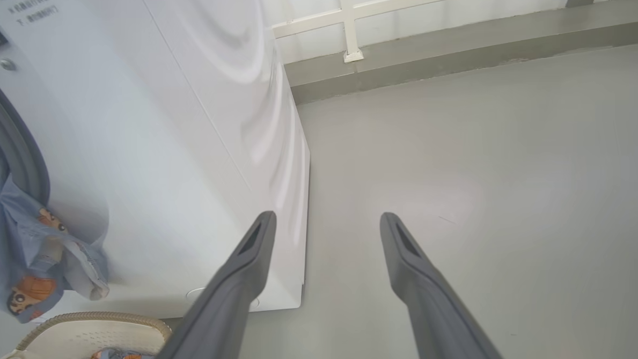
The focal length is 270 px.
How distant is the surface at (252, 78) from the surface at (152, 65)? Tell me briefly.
As the crow flies, the surface at (152, 65) to the surface at (252, 78) is 18.9 cm.
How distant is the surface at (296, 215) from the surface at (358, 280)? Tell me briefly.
As the crow flies, the surface at (358, 280) to the surface at (296, 215) is 15.6 cm.
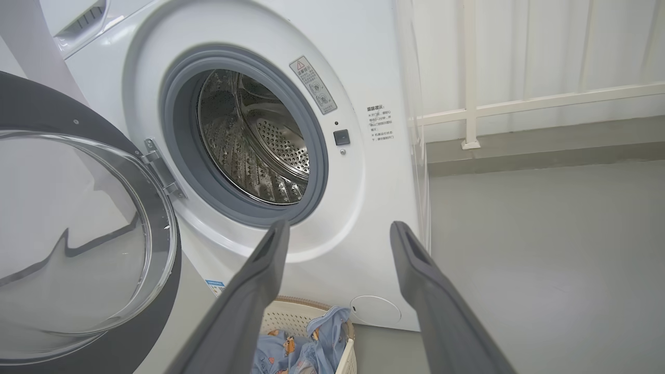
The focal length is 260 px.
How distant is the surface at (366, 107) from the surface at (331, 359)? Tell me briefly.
As the crow flies, the surface at (331, 359) to the surface at (366, 107) is 39.5 cm.
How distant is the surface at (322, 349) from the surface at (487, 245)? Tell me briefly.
As the crow flies, the surface at (487, 245) to the surface at (322, 349) is 55.5 cm.
